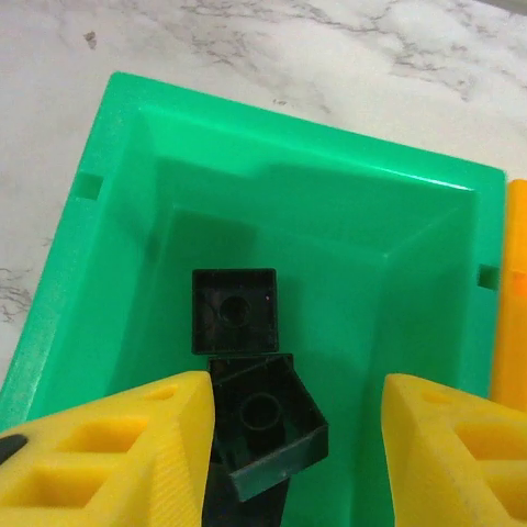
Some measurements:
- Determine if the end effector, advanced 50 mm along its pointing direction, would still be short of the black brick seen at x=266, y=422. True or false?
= False
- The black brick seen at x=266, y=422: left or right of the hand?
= left
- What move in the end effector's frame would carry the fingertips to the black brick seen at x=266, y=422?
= Left: 11 mm / down: 42 mm / forward: 28 mm
